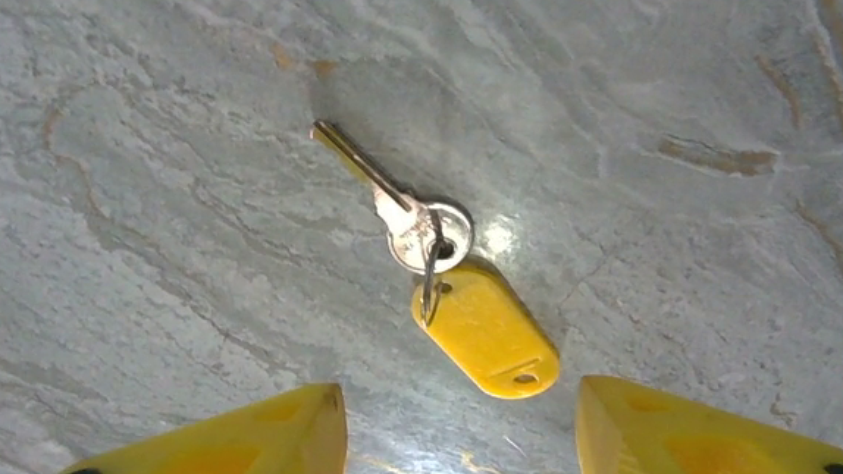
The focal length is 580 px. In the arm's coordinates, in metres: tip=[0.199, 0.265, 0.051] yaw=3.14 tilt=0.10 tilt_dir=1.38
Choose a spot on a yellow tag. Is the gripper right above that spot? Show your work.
Yellow tag: at (488, 332)
Where the gripper would land: (462, 262)
Error right in the image ≈ 0.005 m
Error up in the image ≈ -0.020 m
Image right, in the arm's axes = (cos(yaw), sin(yaw)) = (cos(3.14), sin(3.14)) = (-1.000, 0.002)
Image up, in the arm's axes = (-sin(yaw), cos(yaw)) = (-0.002, -1.000)
Move = error right × image right + error up × image up = 0.005 × (-1.000, 0.002) + (-0.020) × (-0.002, -1.000) = (-0.005, 0.020) m
New position = tip + move = (0.199, 0.265) + (-0.005, 0.020) = (0.194, 0.285) m
Distance to move = √((-0.005)² + 0.020²) = 0.021 m
Lined up (within 0.02 m)? 0.021 ≥ 0.02, so no
